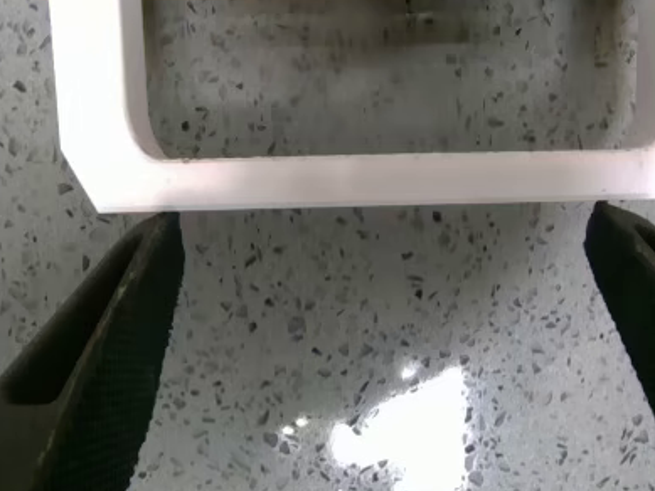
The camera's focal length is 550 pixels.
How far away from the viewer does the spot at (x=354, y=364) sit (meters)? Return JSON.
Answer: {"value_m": 0.163}
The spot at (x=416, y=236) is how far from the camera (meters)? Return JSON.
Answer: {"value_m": 0.159}
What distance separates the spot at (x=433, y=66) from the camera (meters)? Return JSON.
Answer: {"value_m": 0.155}
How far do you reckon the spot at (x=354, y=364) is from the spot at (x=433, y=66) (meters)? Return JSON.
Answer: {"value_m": 0.090}
